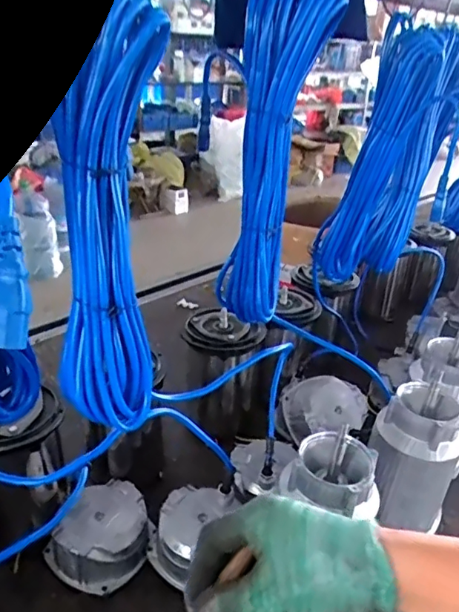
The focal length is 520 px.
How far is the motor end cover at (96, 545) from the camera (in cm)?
70.4
